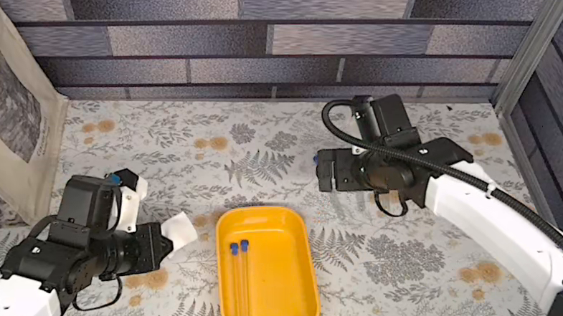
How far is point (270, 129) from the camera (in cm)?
119.1
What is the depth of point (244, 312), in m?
0.90
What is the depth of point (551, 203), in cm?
109.6
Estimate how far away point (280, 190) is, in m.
1.08
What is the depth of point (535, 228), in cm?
51.2
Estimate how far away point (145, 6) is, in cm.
108.2
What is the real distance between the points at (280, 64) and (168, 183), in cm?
38.4
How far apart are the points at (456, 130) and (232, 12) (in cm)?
57.5
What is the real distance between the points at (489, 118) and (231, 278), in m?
0.73
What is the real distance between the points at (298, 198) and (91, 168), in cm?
44.7
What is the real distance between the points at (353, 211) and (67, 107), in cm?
69.8
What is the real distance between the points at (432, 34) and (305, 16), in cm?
28.7
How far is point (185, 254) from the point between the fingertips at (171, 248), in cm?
18.5
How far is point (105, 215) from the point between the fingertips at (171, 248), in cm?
18.8
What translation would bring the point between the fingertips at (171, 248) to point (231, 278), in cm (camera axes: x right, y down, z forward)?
9.4, 8.2, 14.2
